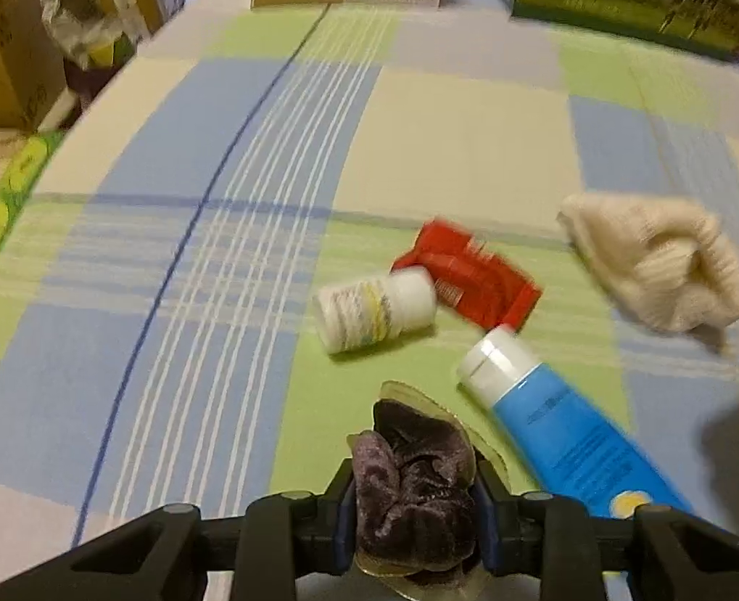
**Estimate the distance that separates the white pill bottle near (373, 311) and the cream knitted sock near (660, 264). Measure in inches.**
About 5.3 in

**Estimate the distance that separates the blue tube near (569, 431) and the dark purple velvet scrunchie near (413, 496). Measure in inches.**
About 3.5 in

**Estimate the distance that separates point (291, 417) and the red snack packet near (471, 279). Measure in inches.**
About 3.9 in

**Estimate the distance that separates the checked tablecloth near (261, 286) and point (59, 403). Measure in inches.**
About 4.4 in

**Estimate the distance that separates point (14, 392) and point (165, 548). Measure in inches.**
About 7.6 in

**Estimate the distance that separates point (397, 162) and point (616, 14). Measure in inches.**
About 13.7 in

